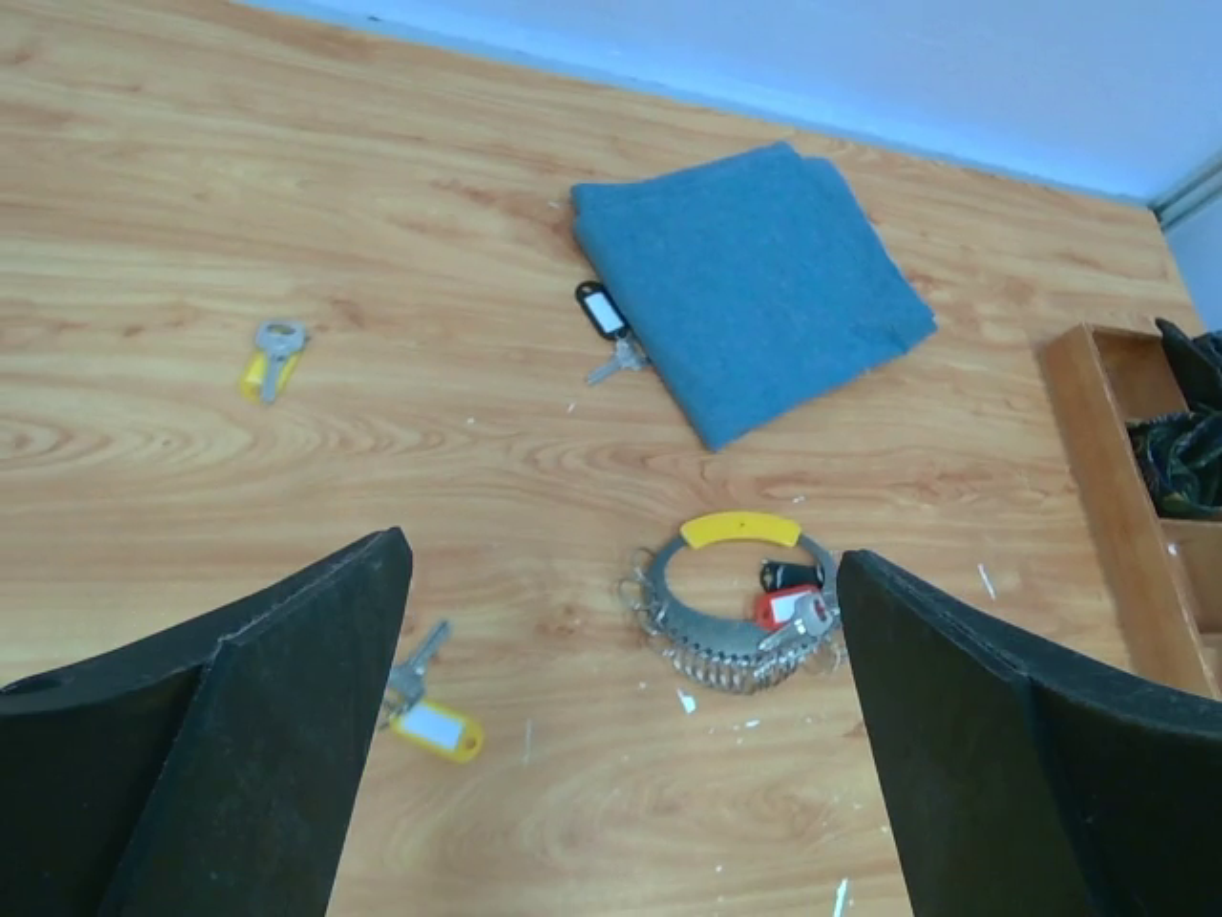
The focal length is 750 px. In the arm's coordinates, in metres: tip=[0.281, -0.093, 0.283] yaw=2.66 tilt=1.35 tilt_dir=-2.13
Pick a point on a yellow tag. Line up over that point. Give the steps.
Yellow tag: at (430, 725)
Where the gripper would land: (452, 725)
Error right in the picture ≈ -0.011 m
Error up in the picture ≈ 0.000 m
Picture right, in the arm's axes = (cos(yaw), sin(yaw)) = (cos(2.66), sin(2.66)) = (-0.886, 0.463)
Picture up, in the arm's axes = (-sin(yaw), cos(yaw)) = (-0.463, -0.886)
Move = error right × picture right + error up × picture up = -0.011 × (-0.886, 0.463) + 0.000 × (-0.463, -0.886) = (0.010, -0.005) m
Target = tip + move = (0.281, -0.093) + (0.010, -0.005) = (0.291, -0.098) m
Distance to move = √(0.010² + (-0.005)²) = 0.011 m
Lined up before moving (within 0.02 m)? 0.011 < 0.02, so yes
